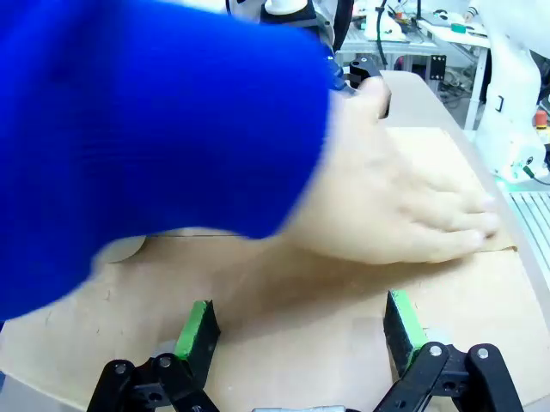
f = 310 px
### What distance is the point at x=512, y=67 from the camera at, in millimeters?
Approximately 414 mm.

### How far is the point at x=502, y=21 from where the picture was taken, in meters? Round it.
Approximately 0.38 m.

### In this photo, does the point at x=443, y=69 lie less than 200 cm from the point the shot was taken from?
Yes.

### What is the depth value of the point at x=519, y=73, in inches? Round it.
Approximately 16 in.

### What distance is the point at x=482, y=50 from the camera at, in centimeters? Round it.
Approximately 124 cm.

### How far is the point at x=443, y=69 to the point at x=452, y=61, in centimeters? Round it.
Approximately 183 cm.

